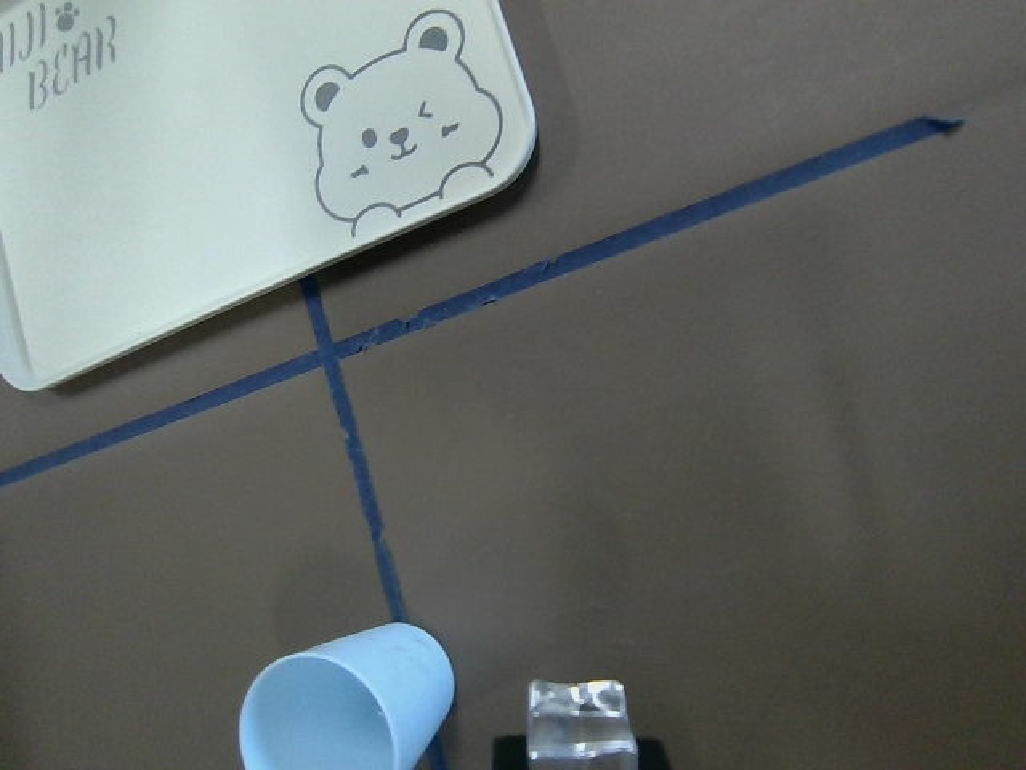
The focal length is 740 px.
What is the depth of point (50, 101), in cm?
47.8
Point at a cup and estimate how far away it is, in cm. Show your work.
Pixel: (326, 705)
Endpoints: (246, 696), (452, 696)
Size in pixels = 452 - 246 = 206 px
Real size ~ 9.7 cm
Depth = focal length * real size / size in pixels = 740 * 9.7 / 206 = 34.8 cm
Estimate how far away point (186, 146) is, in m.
0.440
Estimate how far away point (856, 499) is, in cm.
32.1
